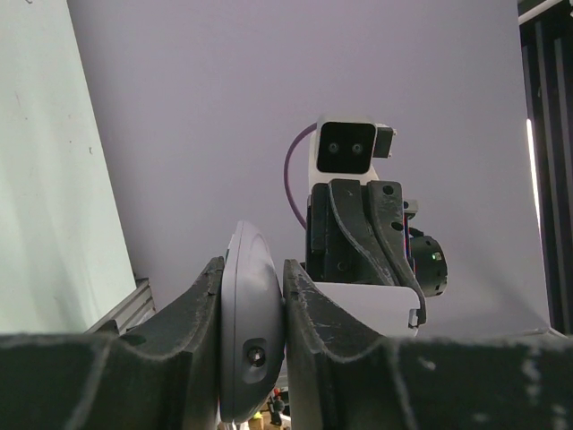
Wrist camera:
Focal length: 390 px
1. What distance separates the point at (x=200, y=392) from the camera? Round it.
3 in, roughly.
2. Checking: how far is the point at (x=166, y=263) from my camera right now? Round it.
The point at (x=166, y=263) sits about 36 in away.
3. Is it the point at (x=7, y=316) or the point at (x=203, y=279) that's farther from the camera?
The more distant is the point at (x=7, y=316).
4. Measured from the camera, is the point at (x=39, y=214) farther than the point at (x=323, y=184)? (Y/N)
Y.
